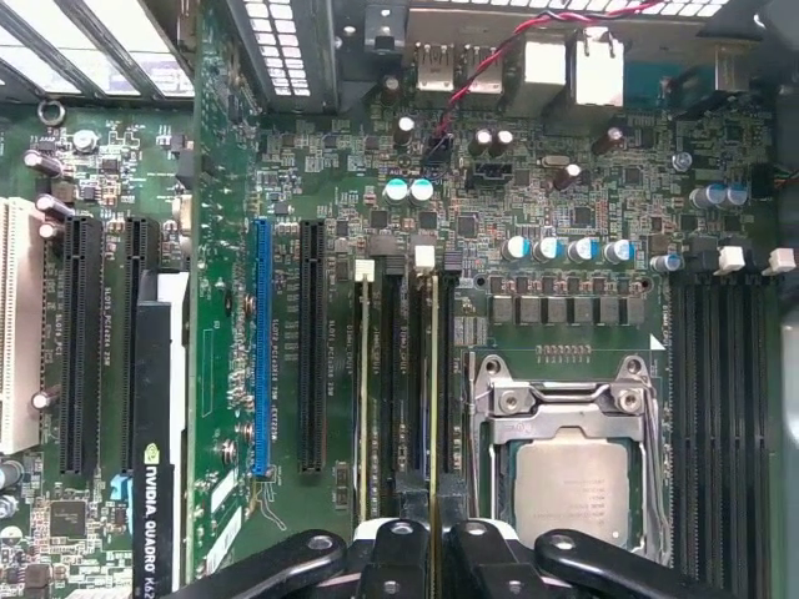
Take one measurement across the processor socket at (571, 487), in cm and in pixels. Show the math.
True size: about 4.3 cm
Edges: (514, 487), (628, 487)
Size in pixels = 628 - 514 = 114 px
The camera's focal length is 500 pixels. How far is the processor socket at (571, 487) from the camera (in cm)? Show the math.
Depth = focal length * true size / size in pixels = 500 * 4.3 / 114 = 18.9 cm
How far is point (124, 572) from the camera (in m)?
0.18
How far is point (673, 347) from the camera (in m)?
0.19
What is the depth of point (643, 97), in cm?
19.3
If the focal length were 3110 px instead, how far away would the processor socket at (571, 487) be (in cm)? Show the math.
Depth = focal length * true size / size in pixels = 3110 * 4.3 / 114 = 117.3 cm
